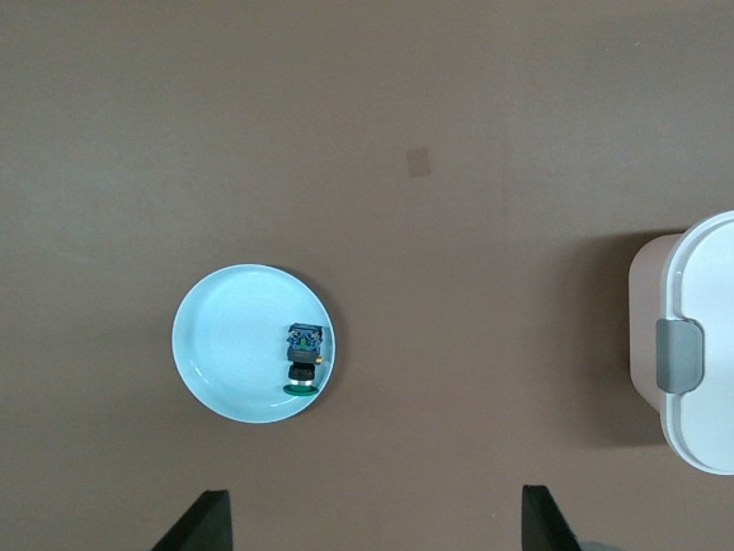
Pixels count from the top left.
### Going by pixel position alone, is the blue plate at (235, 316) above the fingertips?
Yes.

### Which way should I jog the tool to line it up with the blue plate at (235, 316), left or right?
Left.

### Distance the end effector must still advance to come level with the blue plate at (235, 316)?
~0.404 metres.

